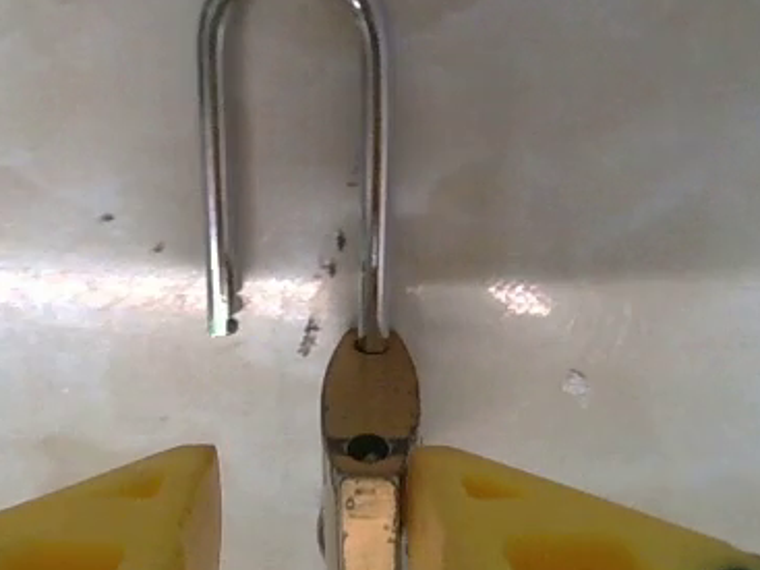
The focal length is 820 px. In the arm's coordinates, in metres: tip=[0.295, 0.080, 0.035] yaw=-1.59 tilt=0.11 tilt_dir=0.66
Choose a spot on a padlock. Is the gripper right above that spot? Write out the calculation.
Padlock: pixel (365, 473)
Where the gripper would land: (317, 447)
Offset right in the image ≈ 0.006 m
Offset up in the image ≈ 0.000 m
Image right, in the arm's axes = (cos(yaw), sin(yaw)) = (cos(-1.59), sin(-1.59)) = (-0.019, -1.000)
Image up, in the arm's axes = (-sin(yaw), cos(yaw)) = (1.000, -0.019)
Move = offset right × image right + offset up × image up = 0.006 × (-0.019, -1.000) + 0.000 × (1.000, -0.019) = (0.000, -0.006) m
Target = tip + move = (0.295, 0.080) + (0.000, -0.006) = (0.295, 0.074) m
Length of the move = √(0.000² + (-0.006)²) = 0.006 m
Lined up (within 0.02 m)? 0.006 < 0.02, so yes
